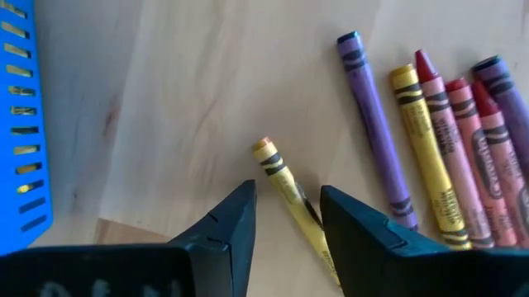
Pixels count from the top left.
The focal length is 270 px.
Query: After the wrist spins the camera 360 degrees about its viewing axis, where does the purple crayon near column 360, row 79 appear, left or right?
Result: Right
Query: If a flashlight at the red-pink crayon near column 458, row 87 were aimed straight at the purple crayon near column 360, row 79, which way across the photo would its beam point, right or left?
Result: Left
Query: To set a sponge in the opposite half of the image from the part of the blue basket near column 25, row 181, should the robot put it in the left or right half?
Result: Right
Query: Splitting the photo into two halves along a vertical line through the gripper, is the red-pink crayon near column 458, row 87 missing from the left or right part?
Result: Left
Query: Should a rope on the blue basket near column 25, row 181 be pulled leftwards to centre it in the frame?
Result: No
